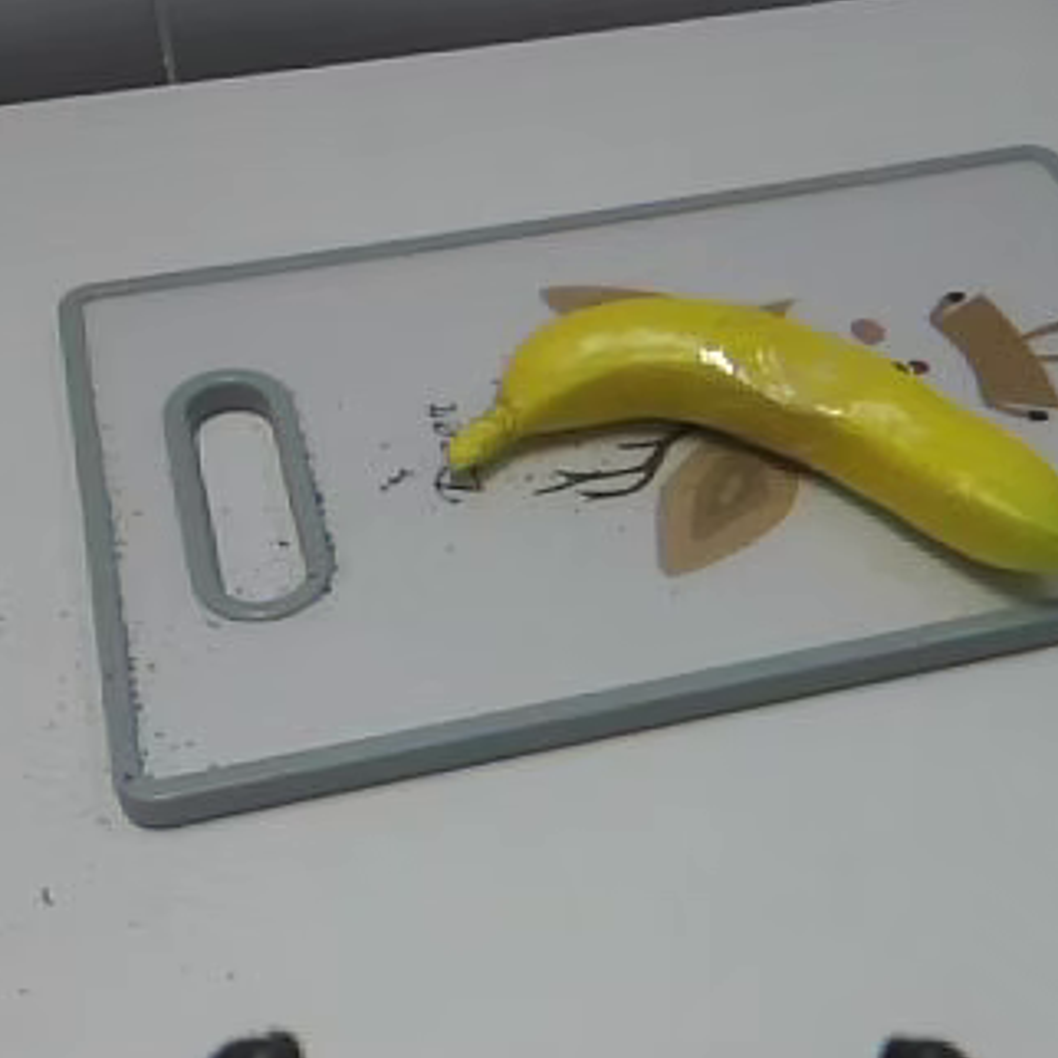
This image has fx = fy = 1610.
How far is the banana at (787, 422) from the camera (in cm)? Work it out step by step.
True size: about 15.4 cm
Opposite edges: (508, 372), (1054, 470)
Size in the image = sqrt((1054 - 508)^2 + (470 - 372)^2) = 555 px
Distance = focal length * true size / size in the image = 1610 * 15.4 / 555 = 44.7 cm
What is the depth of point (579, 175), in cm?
57.7
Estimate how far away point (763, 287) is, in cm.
52.5
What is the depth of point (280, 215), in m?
0.56
